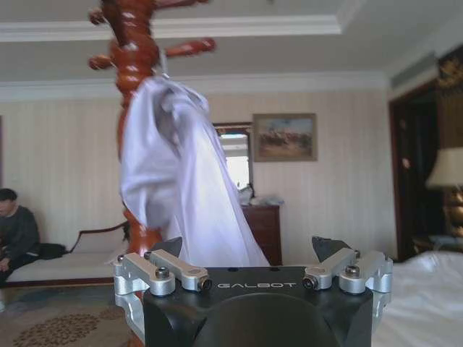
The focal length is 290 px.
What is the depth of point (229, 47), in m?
2.91
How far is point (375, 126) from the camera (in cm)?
372.4
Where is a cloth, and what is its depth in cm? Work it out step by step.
Pixel: (18, 228)
Edge pixels: (15, 213), (22, 254)
Apparent size = √((22 − 15)² + (254 − 213)²) = 42 px
Real size ≈ 44.6 cm
Distance = focal length × real size / apparent size = 290 × 44.6 / 42 = 308.0 cm
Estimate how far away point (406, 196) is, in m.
3.54
